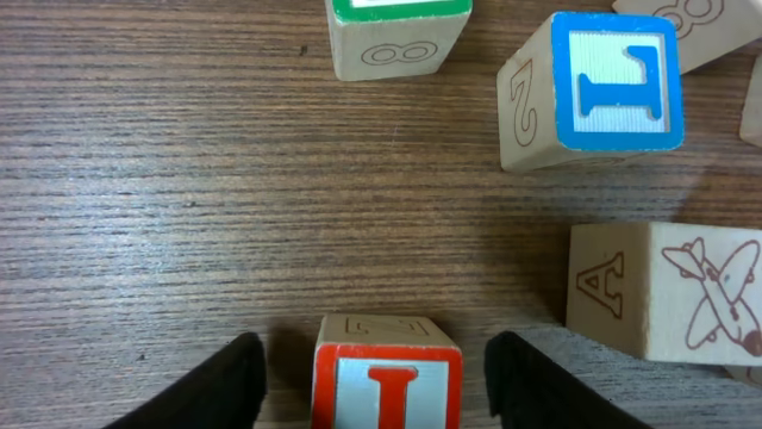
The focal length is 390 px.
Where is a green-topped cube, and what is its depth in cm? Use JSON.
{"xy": [397, 36], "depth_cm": 8.8}
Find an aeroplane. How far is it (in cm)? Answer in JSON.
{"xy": [667, 292], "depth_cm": 8.4}
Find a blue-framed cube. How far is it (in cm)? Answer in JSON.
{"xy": [607, 89], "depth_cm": 8.4}
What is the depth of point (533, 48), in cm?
9.1
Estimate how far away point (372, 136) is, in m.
0.111
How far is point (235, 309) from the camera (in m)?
0.105
